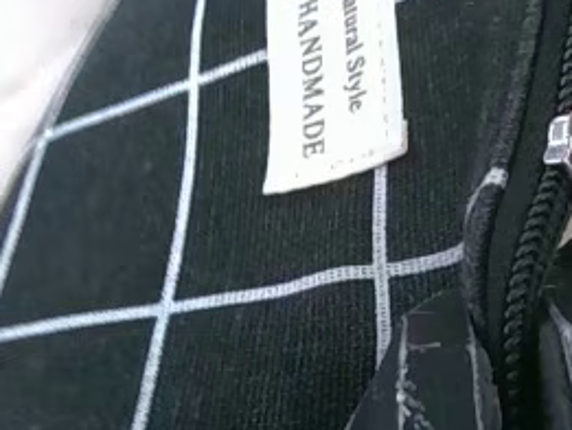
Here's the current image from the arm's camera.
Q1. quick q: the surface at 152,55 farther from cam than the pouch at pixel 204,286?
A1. Yes.

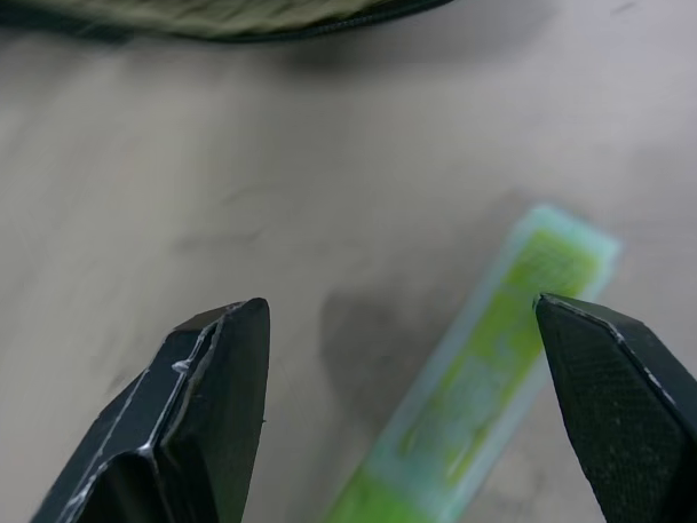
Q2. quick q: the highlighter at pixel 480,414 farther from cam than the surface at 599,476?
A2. Yes.

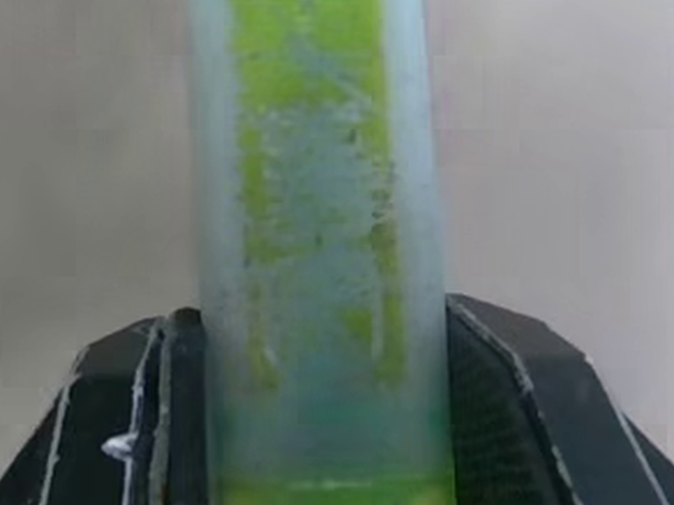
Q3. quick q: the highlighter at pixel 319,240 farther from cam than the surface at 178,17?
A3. No.

